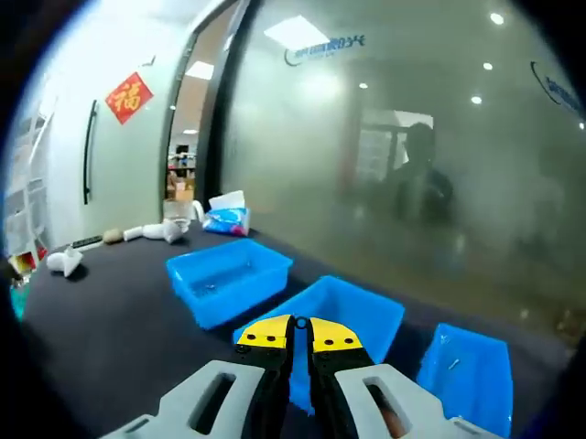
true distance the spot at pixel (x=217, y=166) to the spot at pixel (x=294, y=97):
0.405m
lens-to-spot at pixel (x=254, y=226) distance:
0.580m
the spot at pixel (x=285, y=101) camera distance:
0.428m
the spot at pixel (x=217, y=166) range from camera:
0.662m
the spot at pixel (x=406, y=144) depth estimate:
0.283m
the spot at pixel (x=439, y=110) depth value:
0.227m
